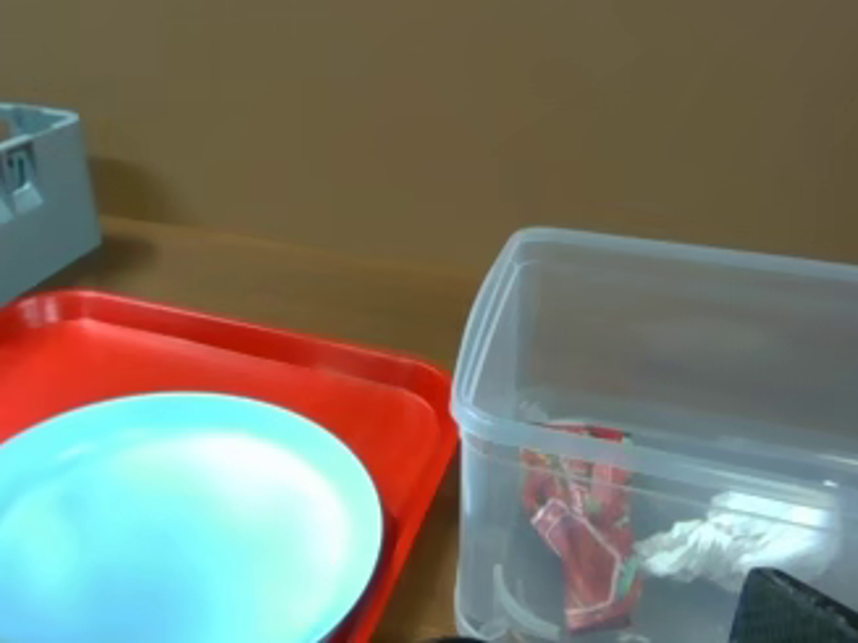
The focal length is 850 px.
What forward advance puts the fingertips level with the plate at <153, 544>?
8.3 inches
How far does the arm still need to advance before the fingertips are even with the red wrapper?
6.0 inches
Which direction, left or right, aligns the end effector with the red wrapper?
Right
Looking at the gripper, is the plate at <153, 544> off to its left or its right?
Left
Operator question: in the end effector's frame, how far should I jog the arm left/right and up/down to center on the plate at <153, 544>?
Left by 2.9 inches; down by 6.9 inches
